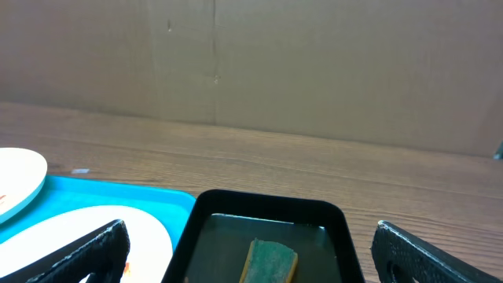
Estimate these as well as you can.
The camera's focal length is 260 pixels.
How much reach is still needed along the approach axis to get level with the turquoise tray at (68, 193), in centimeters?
23.5
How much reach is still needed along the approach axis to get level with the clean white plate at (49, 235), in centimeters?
14.5
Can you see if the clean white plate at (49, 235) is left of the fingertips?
yep
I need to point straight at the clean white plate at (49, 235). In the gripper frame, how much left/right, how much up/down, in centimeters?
left 23.0, down 14.9
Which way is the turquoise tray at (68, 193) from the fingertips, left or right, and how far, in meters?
left 0.270
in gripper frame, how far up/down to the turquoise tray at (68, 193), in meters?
down 0.157
